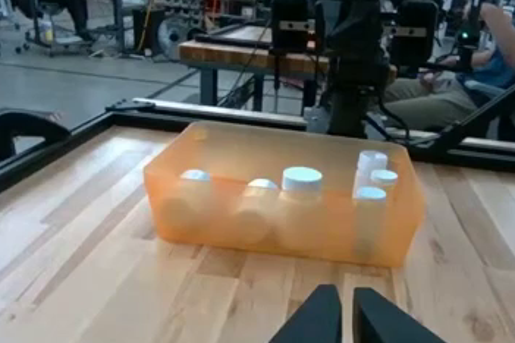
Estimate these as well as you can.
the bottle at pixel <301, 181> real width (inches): 1.5
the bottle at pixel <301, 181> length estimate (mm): 76
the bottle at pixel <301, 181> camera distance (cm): 41.9
